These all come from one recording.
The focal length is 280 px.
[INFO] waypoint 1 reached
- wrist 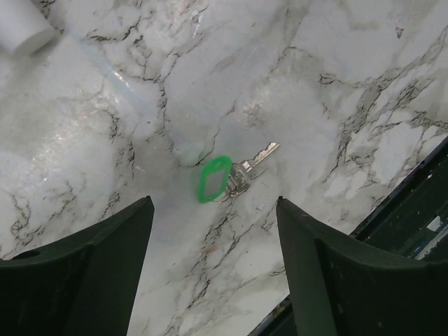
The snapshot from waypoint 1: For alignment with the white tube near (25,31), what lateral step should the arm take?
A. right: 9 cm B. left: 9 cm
B.
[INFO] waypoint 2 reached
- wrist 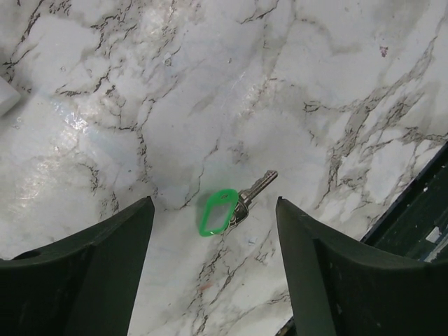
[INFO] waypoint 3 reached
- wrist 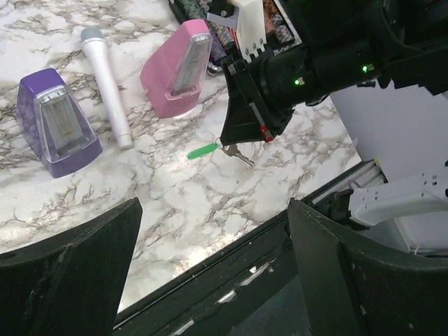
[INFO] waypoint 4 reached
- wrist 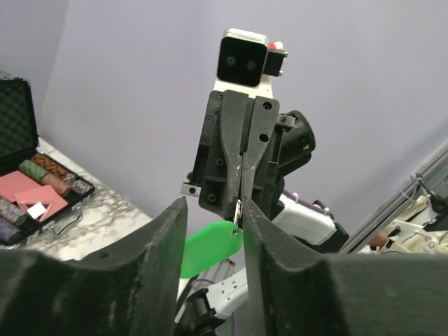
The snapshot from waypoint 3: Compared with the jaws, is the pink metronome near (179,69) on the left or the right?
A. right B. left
B.
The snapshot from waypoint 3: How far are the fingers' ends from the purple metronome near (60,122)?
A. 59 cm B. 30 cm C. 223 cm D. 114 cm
B.
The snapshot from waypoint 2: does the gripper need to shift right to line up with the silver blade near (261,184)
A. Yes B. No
A.
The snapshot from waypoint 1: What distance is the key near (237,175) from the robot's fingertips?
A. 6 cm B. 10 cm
A.
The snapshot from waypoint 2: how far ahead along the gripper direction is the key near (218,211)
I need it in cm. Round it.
2 cm
